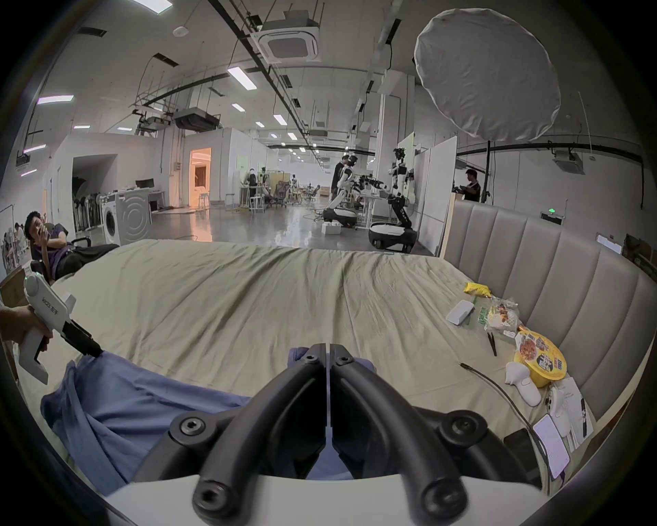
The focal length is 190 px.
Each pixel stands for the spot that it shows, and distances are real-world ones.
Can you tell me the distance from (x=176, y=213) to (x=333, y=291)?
6.650 metres

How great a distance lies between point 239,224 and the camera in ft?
13.002

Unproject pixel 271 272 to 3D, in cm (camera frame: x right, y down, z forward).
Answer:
(-20.5, 3.1, 67.6)

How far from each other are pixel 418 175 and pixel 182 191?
7679mm

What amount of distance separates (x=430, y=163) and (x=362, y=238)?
5.978 feet

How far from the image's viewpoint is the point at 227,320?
40.5 cm

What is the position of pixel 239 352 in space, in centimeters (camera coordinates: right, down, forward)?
(-17.3, 17.3, 32.6)

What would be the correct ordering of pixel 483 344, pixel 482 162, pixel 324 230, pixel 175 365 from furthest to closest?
pixel 482 162 > pixel 324 230 > pixel 483 344 > pixel 175 365

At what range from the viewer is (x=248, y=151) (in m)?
6.270

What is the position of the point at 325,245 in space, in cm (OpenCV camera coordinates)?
(-5.1, -26.0, 286.7)

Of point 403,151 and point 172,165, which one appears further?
point 172,165

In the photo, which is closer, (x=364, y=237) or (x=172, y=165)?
(x=364, y=237)

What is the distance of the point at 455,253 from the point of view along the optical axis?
87.8cm

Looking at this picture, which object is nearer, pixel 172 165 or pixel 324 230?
pixel 324 230

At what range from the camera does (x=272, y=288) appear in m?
0.569

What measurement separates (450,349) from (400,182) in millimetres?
2505

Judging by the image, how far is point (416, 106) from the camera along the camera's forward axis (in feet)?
16.215

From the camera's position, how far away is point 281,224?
4.098 metres

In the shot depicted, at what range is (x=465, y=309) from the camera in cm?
49.6

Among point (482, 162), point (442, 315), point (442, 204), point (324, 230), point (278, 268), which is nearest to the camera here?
point (442, 315)

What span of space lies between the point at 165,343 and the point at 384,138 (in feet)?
20.978

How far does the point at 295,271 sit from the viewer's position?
702 millimetres

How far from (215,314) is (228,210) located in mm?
6038
